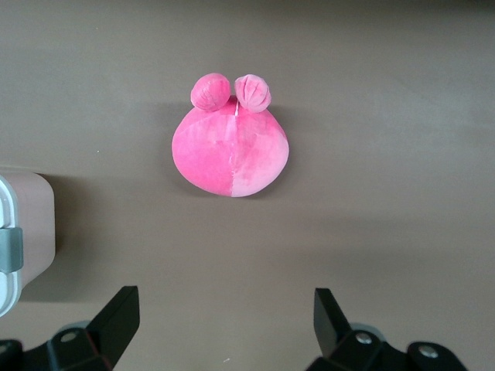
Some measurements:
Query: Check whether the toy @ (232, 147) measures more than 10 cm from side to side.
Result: yes
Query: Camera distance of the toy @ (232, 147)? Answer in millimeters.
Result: Looks like 430 mm.
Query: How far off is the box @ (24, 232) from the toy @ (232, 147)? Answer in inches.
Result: Roughly 13.7 in.
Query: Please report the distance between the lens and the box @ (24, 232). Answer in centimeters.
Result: Somewhere near 45.7 cm.
